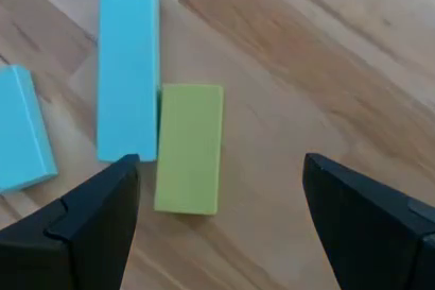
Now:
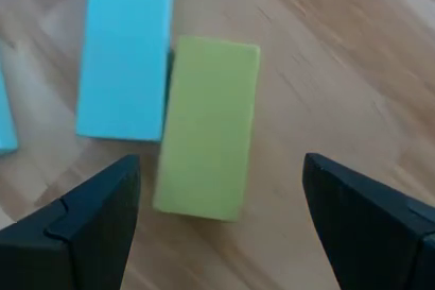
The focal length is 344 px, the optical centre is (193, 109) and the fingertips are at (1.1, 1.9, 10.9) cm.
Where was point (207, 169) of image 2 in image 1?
[190, 177]
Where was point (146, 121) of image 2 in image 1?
[145, 147]
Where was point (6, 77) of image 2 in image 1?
[46, 123]
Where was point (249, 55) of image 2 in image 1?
[214, 93]
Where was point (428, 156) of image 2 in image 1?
[365, 156]
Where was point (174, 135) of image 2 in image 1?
[166, 155]
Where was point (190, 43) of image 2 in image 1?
[171, 88]
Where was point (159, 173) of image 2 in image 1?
[157, 184]
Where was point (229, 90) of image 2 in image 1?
[202, 120]
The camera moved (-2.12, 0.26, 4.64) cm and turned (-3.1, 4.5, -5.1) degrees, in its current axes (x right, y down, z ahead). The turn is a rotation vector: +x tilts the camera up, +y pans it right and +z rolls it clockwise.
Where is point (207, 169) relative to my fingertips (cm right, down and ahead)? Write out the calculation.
Match in image 1: (190, 177)
Lens distortion: small
Corrected for the turn = (190, 177) rotated by (3.1, -4.5, 5.1) degrees = (158, 156)
Shift in x = 158 - 207 = -49 px
Pixels from centre = 158 - 193 = -35 px
Depth = (focal length * move right - pixels from centre * move ahead) / shift = (344 * (-2.12) - (-35) * 4.64) / (-49) = (-729.28 - (-162.4)) / (-49) = -566.88 / (-49) = 11.6 cm
Right of the camera = (x - centre x) * depth / focal length = (207 - 193) * 11.6 / 344 = 0.5 cm
Down from the camera = (y - centre y) * depth / focal length = (169 - 109) * 11.6 / 344 = 2.0 cm
From the fingertips = (right, down, depth) - fingertips = (0.5, 2.0, 11.6) - (1.1, 1.9, 10.9) = (-0.6, 0.1, 0.7) cm
Between the fingers? maybe
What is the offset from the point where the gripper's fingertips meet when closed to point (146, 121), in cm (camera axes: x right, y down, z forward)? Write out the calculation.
Match in image 1: (145, 147)
Lens distortion: small
Corrected for the turn = (145, 147) rotated by (3.1, -4.5, 5.1) degrees = (115, 123)
Shift in x = 115 - 146 = -31 px
Pixels from centre = 115 - 193 = -78 px
Depth = (focal length * move right - pixels from centre * move ahead) / shift = (344 * (-2.12) - (-78) * 4.64) / (-31) = (-729.28 - (-361.92)) / (-31) = -367.36 / (-31) = 11.9 cm
Right of the camera = (x - centre x) * depth / focal length = (146 - 193) * 11.9 / 344 = -1.6 cm
Down from the camera = (y - centre y) * depth / focal length = (121 - 109) * 11.9 / 344 = 0.4 cm
From the fingertips = (right, down, depth) - fingertips = (-1.6, 0.4, 11.9) - (1.1, 1.9, 10.9) = (-2.7, -1.5, 1.0) cm
Between the fingers? maybe
